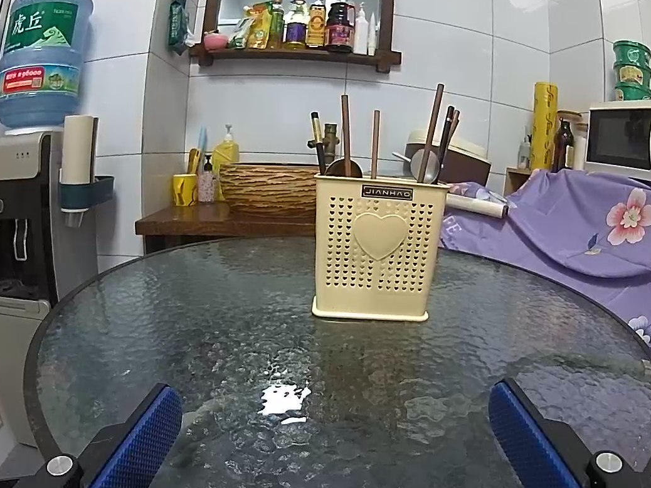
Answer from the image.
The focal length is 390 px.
how wide would u say the cream perforated plastic utensil holder is
Report lengths in inches. Digits only. 5.1
Which one's nearer, the microwave or the cream perforated plastic utensil holder? cream perforated plastic utensil holder
